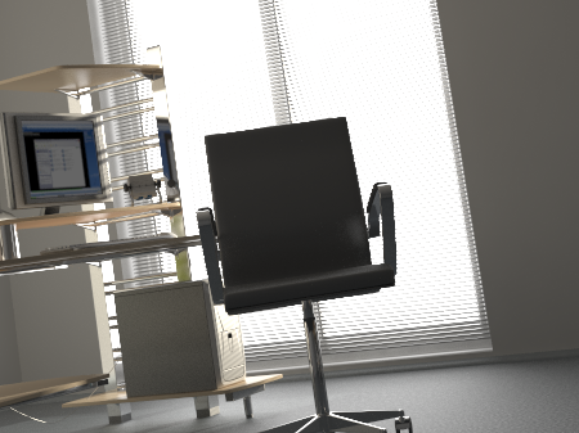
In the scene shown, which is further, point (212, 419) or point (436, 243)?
point (436, 243)

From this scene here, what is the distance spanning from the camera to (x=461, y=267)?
203 inches

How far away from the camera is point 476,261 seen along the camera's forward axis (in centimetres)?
512

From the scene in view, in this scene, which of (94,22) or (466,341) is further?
(94,22)

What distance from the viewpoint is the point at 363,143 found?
552cm

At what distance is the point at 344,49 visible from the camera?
5.54 m

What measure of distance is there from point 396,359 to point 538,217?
971 millimetres

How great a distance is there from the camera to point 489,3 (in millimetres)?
4947

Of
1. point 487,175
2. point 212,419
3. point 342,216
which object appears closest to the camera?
point 342,216

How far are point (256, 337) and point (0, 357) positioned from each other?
5.09ft

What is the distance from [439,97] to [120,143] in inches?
58.5

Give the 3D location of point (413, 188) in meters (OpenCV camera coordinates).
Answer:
(0.59, -0.13, 5.39)

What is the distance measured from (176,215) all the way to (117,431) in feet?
2.99

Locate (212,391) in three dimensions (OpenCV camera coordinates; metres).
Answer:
(-0.29, 0.66, 4.45)

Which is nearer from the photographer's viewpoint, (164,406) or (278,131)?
(278,131)

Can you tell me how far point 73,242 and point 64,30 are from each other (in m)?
1.15

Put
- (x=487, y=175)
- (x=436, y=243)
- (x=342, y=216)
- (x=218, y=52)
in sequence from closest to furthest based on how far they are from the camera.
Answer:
(x=342, y=216)
(x=487, y=175)
(x=436, y=243)
(x=218, y=52)

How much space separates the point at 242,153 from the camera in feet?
12.5

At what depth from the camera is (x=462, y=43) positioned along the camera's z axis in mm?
5023

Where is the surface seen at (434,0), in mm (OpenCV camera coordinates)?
(677, -1010, 5256)

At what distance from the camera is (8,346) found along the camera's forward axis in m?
6.44

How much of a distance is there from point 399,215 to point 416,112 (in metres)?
0.49

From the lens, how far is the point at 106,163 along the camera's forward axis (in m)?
4.81
